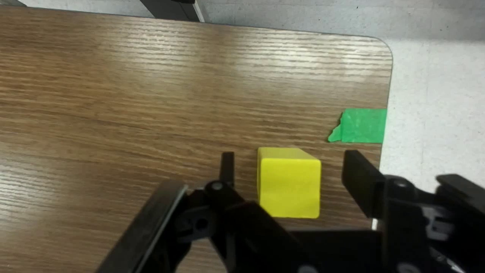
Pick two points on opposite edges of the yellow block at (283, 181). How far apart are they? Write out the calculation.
True span ≈ 3.5 cm
Endpoints: (256, 181), (320, 183)
Span in pixels = √((320 - 256)² + (183 - 181)²) = 64 px
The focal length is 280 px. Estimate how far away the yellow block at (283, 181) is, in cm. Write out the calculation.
Depth = focal length × true span / span in pixels = 280 × 3.5 / 64 = 15.3 cm
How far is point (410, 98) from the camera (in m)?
0.858
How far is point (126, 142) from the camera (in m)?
0.208
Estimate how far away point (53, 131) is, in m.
0.209
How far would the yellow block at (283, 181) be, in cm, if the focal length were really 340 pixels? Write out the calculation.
Depth = focal length × true span / span in pixels = 340 × 3.5 / 64 = 18.6 cm
